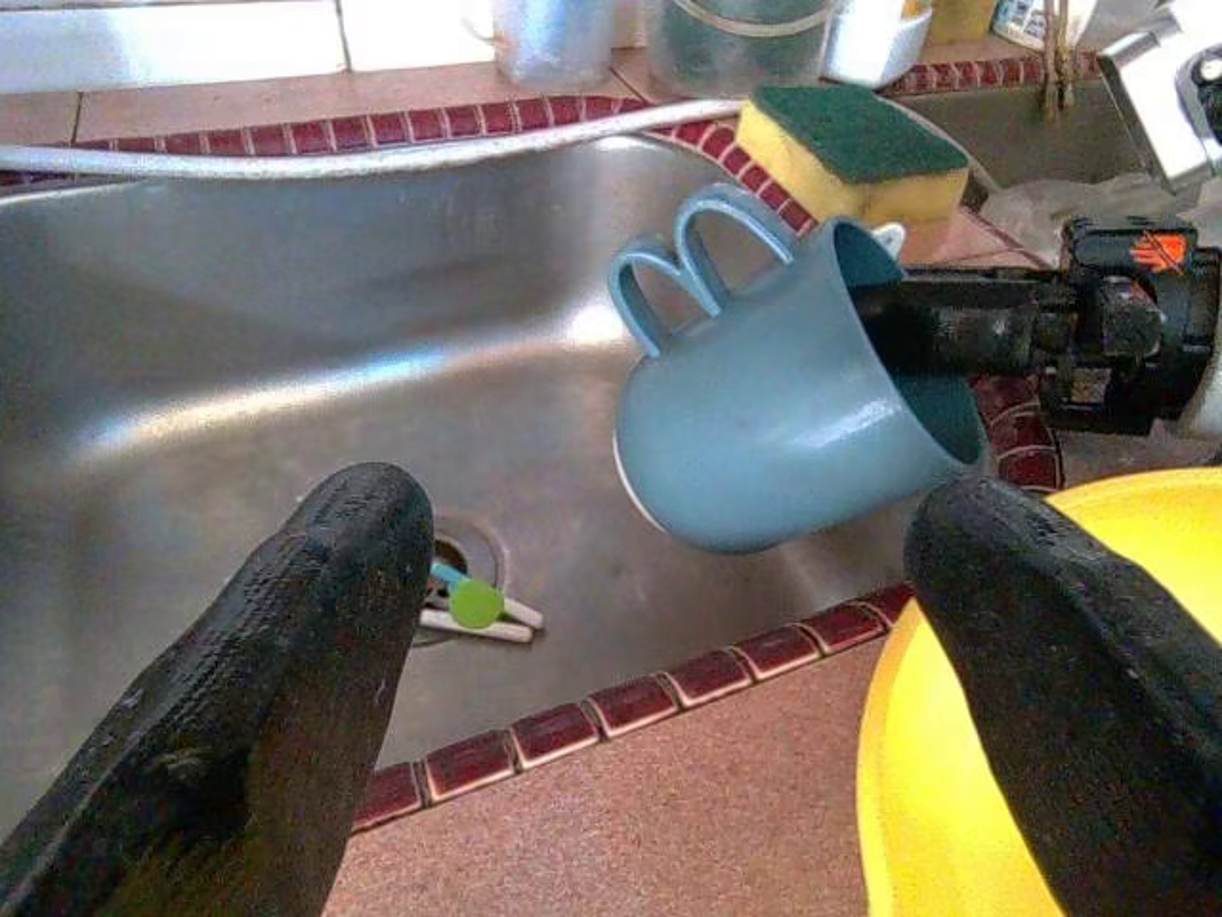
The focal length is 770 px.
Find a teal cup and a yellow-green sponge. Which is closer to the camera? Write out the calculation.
Teal cup: pixel (766, 428), depth: about 21.1 cm
Yellow-green sponge: pixel (846, 153), depth: about 33.6 cm
Depths: 21.1 < 33.6
Answer: teal cup
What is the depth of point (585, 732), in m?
0.17
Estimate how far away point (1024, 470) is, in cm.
24.5
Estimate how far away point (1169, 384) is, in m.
0.21
